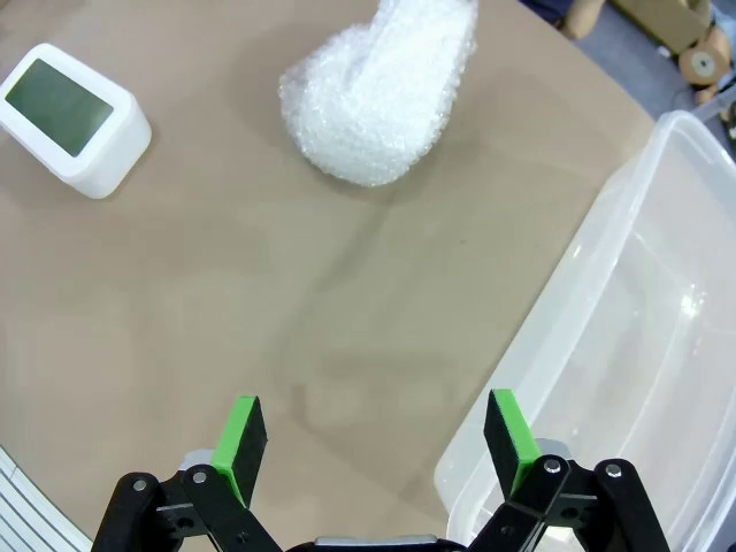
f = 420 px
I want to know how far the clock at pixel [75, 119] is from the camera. It's roughly 0.209 m from the lens.
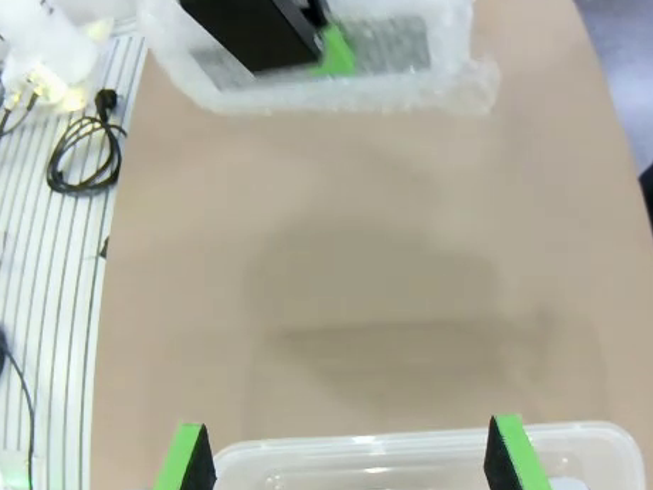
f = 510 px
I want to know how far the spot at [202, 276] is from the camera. It's roughly 0.528 m from the lens.
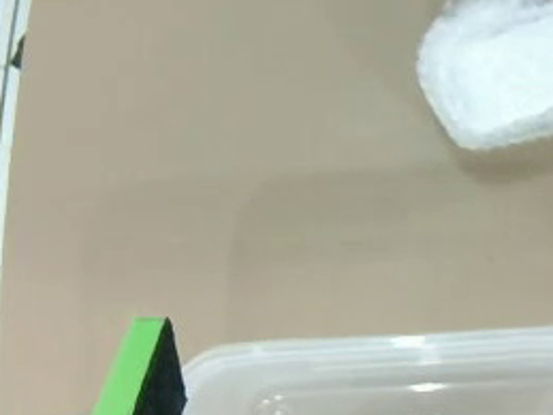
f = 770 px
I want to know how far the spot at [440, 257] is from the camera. It's roughly 0.465 m from the lens.
